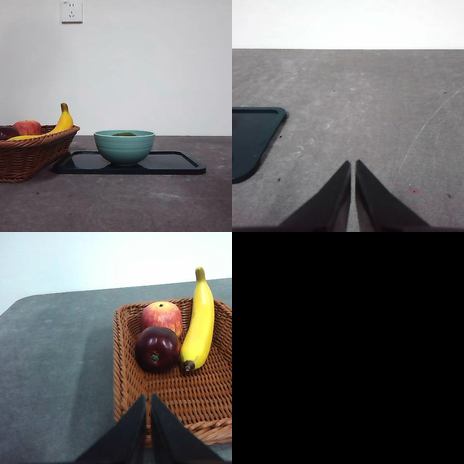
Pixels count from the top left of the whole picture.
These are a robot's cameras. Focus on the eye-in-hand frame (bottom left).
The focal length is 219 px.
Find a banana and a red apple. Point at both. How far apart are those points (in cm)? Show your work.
Banana: pixel (199, 319), depth ≈ 34.9 cm
Red apple: pixel (161, 316), depth ≈ 34.0 cm
Gap across the image ≈ 6.0 cm
Depth gap = 34.9 − 34.0 = 0.9 cm
Distance = √(gap across the image² + depth gap²) = √(6.0² + 0.9²) = 6.1 cm
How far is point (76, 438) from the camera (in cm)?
24.3
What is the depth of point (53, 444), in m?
0.24
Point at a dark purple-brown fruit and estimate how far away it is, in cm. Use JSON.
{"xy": [157, 348], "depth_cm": 28.8}
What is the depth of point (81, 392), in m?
0.30
